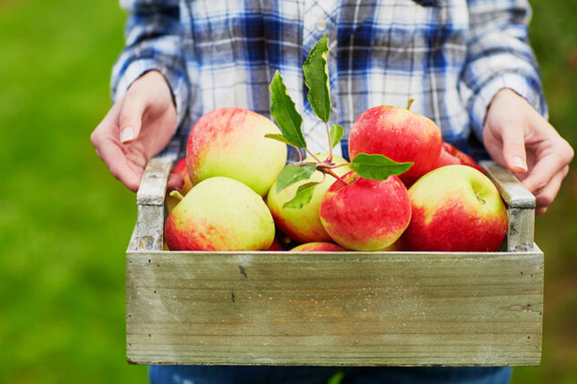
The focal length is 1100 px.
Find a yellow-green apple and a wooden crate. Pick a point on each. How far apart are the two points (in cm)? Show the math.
Yellow-green apple: pixel (220, 219), depth ≈ 84.3 cm
Wooden crate: pixel (333, 300), depth ≈ 81.5 cm
Gap across the image ≈ 10.5 cm
Depth gap = 84.3 − 81.5 = 2.8 cm
Distance = √(gap across the image² + depth gap²) = √(10.5² + 2.8²) = 10.9 cm
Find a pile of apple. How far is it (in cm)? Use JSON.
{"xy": [328, 186], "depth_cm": 86.9}
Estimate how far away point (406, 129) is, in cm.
86.3
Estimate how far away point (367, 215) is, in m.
0.81
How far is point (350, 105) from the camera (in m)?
1.03
